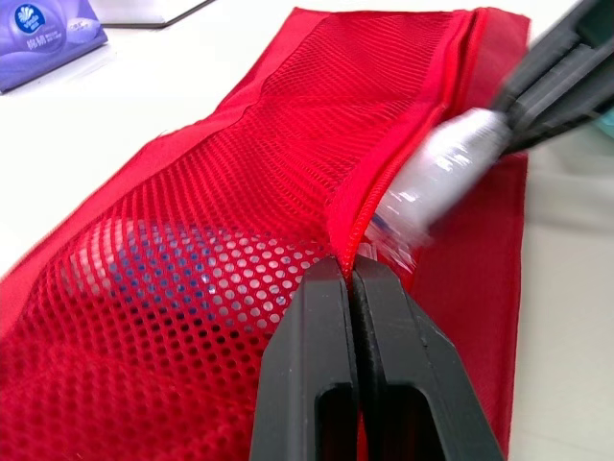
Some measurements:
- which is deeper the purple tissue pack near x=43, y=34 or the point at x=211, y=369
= purple tissue pack near x=43, y=34
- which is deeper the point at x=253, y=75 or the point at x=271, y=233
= point at x=253, y=75
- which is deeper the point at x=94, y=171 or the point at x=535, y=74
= point at x=94, y=171
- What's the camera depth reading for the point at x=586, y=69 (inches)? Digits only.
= 4.7
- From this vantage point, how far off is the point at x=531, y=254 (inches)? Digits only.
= 5.2
